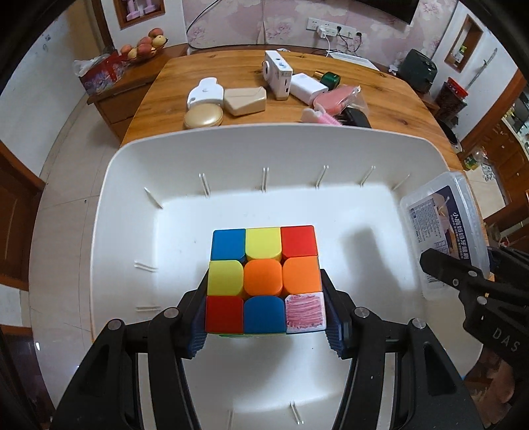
From the image, the width of the multicoloured puzzle cube is estimated at 0.052 m.
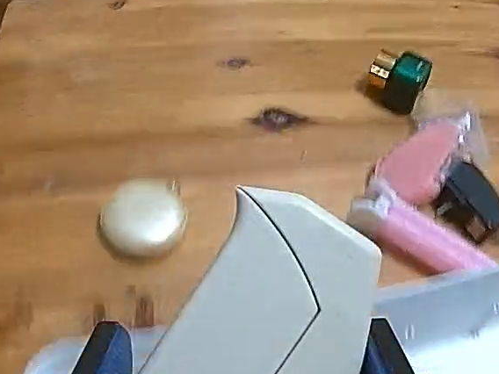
From the image, the width of the round gold compact is estimated at 0.054 m.
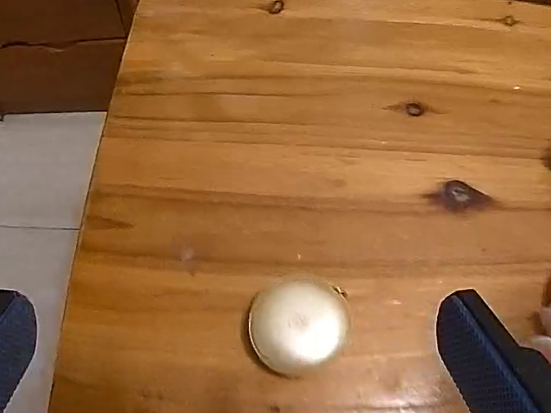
From the image, the width of the round cream compact is estimated at 0.052 m.
